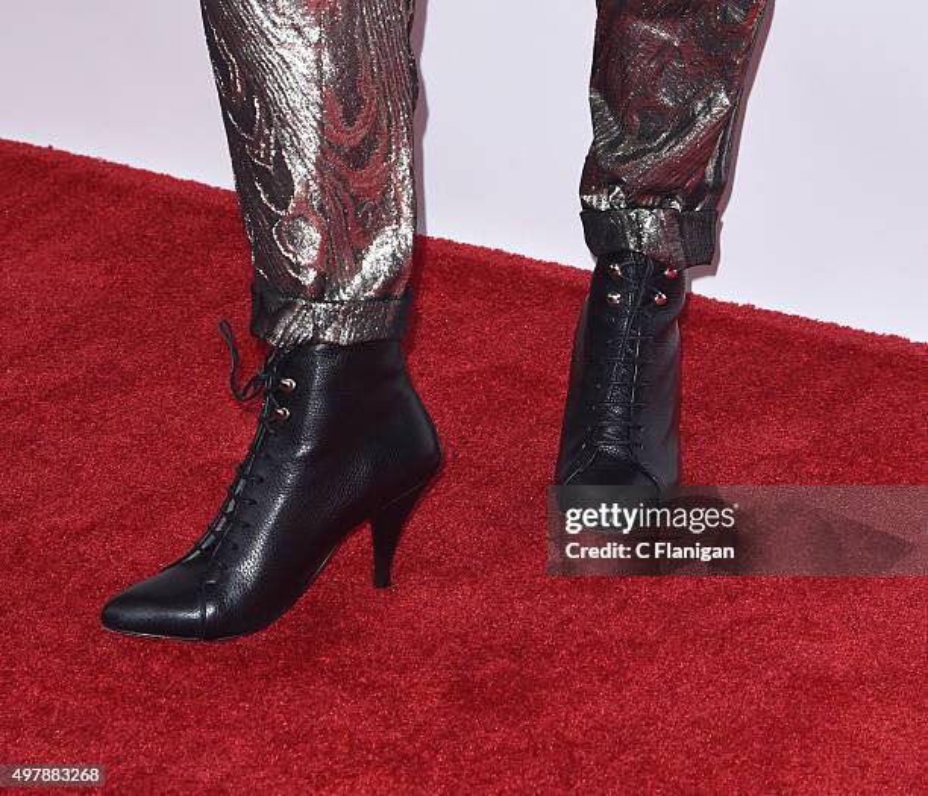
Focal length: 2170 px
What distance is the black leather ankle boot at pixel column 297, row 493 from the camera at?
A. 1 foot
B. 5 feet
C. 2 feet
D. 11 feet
B. 5 feet
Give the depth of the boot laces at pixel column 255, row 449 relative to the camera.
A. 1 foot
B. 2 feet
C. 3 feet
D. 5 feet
D. 5 feet
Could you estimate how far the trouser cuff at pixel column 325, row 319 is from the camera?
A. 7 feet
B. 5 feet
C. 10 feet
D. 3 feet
B. 5 feet
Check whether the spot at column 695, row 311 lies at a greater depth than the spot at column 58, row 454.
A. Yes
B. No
A. Yes
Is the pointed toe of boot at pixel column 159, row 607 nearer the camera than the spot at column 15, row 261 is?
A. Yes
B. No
A. Yes
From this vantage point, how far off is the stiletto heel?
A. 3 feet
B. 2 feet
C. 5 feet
C. 5 feet
